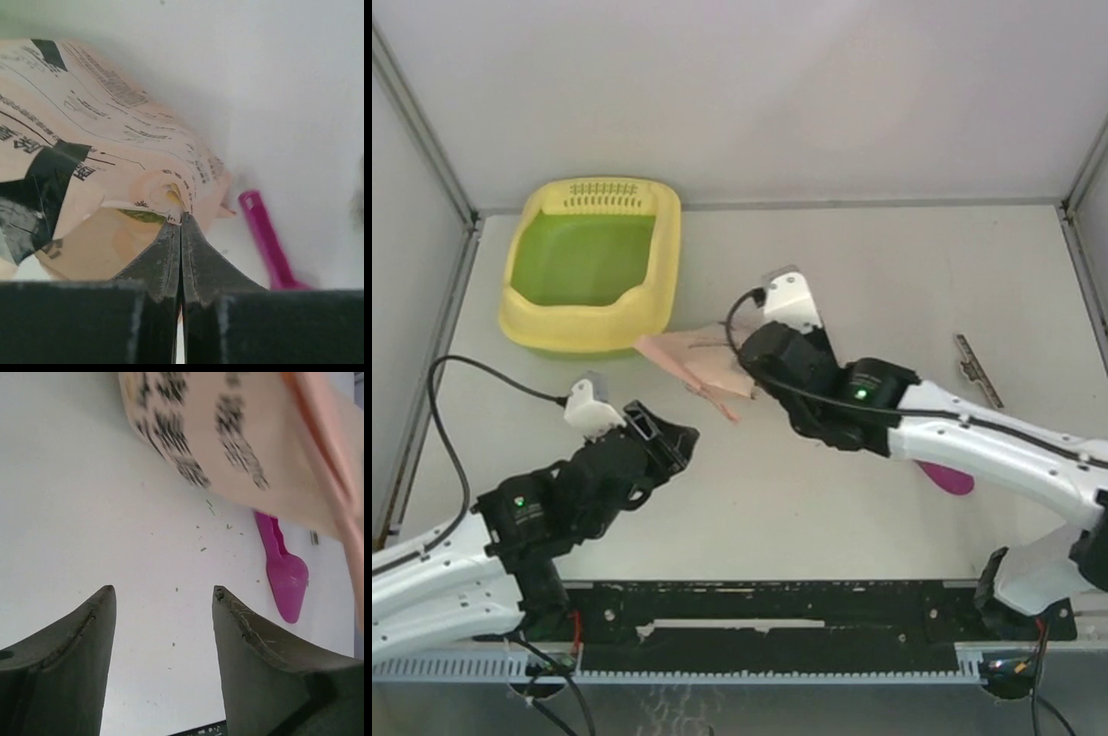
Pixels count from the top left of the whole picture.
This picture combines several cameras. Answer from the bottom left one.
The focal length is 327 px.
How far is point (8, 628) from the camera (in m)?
0.24
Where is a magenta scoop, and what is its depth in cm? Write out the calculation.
Position in the image: (285, 573)
Opposite edges: (265, 569), (302, 559)
Apparent size = √((302 - 265)² + (569 - 559)²) = 38 px
True size ≈ 5.4 cm
Distance from the camera = focal length × true size / apparent size = 327 × 5.4 / 38 = 46.5 cm
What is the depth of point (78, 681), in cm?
8.7
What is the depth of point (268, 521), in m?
0.45
